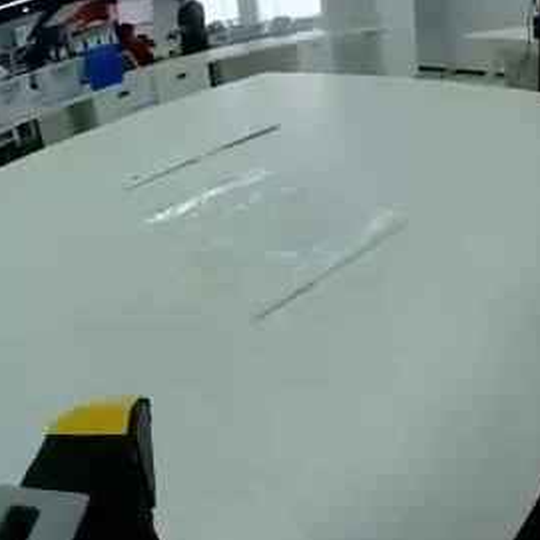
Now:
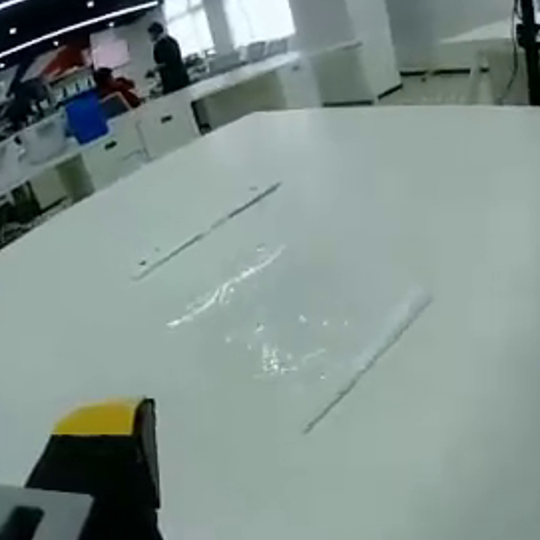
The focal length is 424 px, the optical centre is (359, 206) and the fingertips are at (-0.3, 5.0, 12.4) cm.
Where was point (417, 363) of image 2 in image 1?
[382, 273]
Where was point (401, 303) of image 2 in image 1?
[377, 222]
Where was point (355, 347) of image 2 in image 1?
[325, 252]
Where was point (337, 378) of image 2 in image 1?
[301, 276]
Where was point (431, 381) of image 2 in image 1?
[393, 289]
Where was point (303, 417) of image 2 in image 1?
[261, 306]
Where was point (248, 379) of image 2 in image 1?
[212, 274]
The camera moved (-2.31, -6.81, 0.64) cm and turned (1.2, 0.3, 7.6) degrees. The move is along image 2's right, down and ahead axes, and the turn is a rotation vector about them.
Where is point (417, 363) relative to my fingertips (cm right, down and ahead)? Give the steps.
Match in image 1: (382, 273)
Lens distortion: too large to triangulate
Depth ≈ 31.2 cm
Right of the camera ≈ 4.5 cm
Down from the camera ≈ 12.2 cm
Offset = (right, down, depth) - fingertips = (4.5, 12.2, 31.2) - (-0.3, 5.0, 12.4) = (4.8, 7.2, 18.8) cm
Between the fingers? no
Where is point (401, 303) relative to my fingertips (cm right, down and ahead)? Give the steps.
Match in image 1: (377, 222)
Lens distortion: small
Without the rotation = (377, 222) rotated by (-1.2, -0.3, -7.6) degrees = (377, 228)
Disparity in y = 228 - 303 = -75 px
Pixels from centre = 228 - 206 = 22 px
Depth = (focal length · move down - pixels from centre · move ahead) / disparity = (424 · (-6.81) - 22 · 0.64) / (-75) = (-2887.44 - 14.08) / (-75) = -2901.52 / (-75) = 38.7 cm
Right of the camera ≈ 3.9 cm
Down from the camera ≈ 9.1 cm
Offset = (right, down, depth) - fingertips = (3.9, 9.1, 38.7) - (-0.3, 5.0, 12.4) = (4.2, 4.1, 26.3) cm
Between the fingers? no
